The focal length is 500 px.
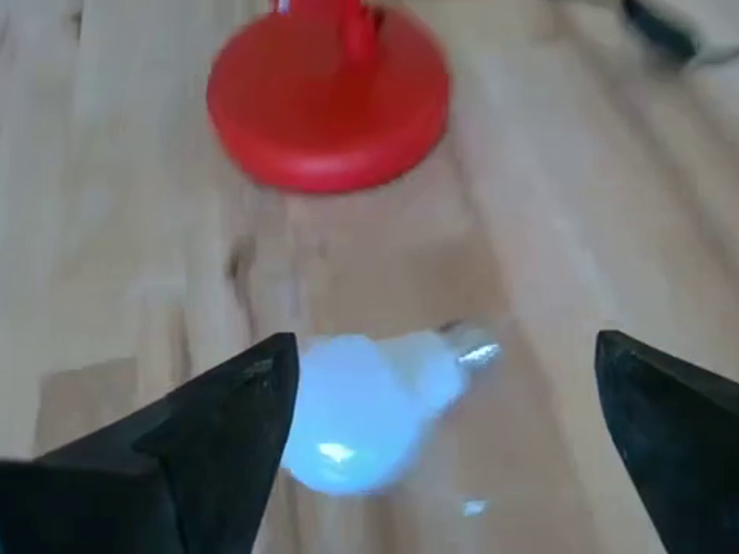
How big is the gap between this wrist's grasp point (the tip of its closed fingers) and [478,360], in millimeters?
126

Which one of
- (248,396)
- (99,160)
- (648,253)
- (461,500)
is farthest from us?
(99,160)

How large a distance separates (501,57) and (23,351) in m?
0.331

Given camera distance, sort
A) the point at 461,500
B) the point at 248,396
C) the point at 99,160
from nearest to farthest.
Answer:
the point at 248,396
the point at 461,500
the point at 99,160

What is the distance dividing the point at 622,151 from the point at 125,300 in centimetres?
29.0

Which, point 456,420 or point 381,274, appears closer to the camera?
point 456,420

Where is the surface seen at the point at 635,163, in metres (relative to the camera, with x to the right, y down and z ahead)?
(0.155, -0.066, 0.278)

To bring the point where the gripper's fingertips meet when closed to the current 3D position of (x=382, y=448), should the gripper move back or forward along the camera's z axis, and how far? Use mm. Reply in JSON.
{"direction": "forward", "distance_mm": 77}

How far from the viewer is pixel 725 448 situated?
0.216 feet

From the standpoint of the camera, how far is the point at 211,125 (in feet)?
1.057

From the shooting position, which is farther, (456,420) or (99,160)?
(99,160)

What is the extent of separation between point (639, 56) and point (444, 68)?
0.143 metres

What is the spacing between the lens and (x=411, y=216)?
0.273 meters

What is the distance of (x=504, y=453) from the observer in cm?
20.7

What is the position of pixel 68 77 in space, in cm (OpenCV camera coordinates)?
(-21.1, -14.0, 36.0)

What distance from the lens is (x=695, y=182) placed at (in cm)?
26.9

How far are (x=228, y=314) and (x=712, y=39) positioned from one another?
0.367 m

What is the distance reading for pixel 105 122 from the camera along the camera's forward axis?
332 mm

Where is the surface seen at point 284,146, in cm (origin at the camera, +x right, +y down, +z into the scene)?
(-4.6, -7.1, 27.3)

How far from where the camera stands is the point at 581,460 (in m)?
0.203

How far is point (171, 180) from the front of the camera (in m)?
0.301

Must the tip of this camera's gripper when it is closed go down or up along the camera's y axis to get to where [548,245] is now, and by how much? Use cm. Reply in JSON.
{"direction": "up", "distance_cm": 3.6}

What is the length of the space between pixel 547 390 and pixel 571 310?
0.044m

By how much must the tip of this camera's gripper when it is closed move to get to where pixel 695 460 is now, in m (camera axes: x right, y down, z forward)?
(0.032, 0.009, -0.036)

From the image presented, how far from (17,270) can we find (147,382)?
10.8 centimetres

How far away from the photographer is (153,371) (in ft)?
0.790
